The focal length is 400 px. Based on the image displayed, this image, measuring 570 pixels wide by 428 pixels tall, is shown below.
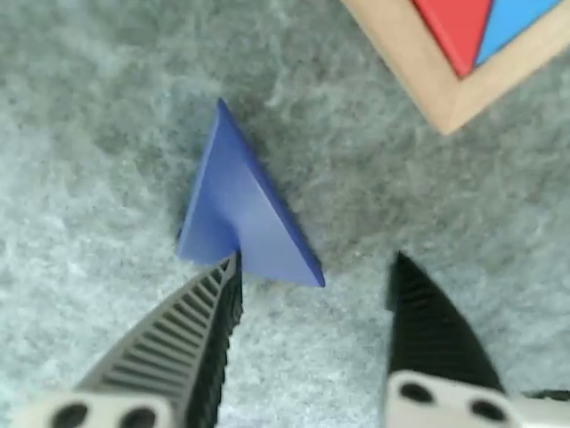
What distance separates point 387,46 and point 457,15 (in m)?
0.015

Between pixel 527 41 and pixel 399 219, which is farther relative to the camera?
pixel 399 219

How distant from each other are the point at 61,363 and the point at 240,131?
0.100 meters

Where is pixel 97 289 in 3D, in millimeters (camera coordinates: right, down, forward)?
(-52, 24, 120)

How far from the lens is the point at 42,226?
10.6 centimetres

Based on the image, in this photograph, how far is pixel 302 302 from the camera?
13.2 centimetres

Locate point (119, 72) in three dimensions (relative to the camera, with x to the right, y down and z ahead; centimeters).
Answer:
(-3.3, -2.9, 8.7)

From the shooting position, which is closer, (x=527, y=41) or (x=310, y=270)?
(x=527, y=41)

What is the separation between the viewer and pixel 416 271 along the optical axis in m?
0.111

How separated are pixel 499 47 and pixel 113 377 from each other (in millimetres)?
104

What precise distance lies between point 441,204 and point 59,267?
11.0 cm

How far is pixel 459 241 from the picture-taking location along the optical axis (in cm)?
12.9

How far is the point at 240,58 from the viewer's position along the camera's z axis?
0.290 feet

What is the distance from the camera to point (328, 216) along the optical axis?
116 mm

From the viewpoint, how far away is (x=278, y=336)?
0.139m

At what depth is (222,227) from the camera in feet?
0.356

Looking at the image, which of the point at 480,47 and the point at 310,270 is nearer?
the point at 480,47

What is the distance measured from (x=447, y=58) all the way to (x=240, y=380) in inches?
4.90

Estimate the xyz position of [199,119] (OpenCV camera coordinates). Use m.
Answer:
(-0.018, -0.021, 0.095)

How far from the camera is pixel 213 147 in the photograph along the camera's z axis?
0.313 ft
